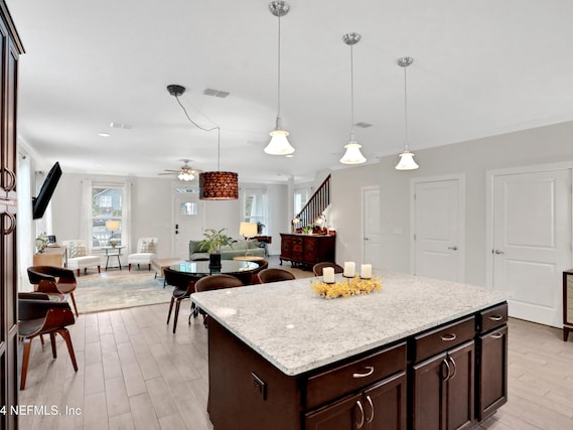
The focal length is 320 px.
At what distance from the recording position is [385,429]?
1.47 metres

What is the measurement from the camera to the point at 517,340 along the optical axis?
11.4ft

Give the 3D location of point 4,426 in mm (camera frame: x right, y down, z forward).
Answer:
(-1252, 940, 1458)

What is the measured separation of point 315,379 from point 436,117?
143 inches

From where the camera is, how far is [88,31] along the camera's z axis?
82.2 inches

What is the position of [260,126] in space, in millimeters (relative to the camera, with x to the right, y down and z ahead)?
(-344, -1171, 4272)

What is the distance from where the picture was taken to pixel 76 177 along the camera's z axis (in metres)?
8.30

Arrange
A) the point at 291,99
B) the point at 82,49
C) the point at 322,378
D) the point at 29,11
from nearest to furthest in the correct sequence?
the point at 322,378 → the point at 29,11 → the point at 82,49 → the point at 291,99

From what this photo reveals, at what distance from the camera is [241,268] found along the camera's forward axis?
168 inches

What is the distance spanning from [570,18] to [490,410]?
2.46 m

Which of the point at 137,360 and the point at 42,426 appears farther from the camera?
the point at 137,360

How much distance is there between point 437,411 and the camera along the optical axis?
169cm

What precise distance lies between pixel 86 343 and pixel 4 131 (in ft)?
9.39

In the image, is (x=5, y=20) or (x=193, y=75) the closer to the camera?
(x=5, y=20)

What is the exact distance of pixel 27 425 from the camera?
7.05 ft

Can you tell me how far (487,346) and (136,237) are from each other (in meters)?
8.80

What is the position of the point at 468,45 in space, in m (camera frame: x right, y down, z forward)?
(1.28, -1.19, 2.25)

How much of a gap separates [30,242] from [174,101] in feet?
12.9

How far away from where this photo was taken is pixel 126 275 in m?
7.37

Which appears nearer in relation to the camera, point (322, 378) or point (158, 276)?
point (322, 378)

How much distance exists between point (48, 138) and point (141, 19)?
4.03m

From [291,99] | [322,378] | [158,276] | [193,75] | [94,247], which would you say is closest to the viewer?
[322,378]

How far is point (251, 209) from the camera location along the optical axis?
10780mm
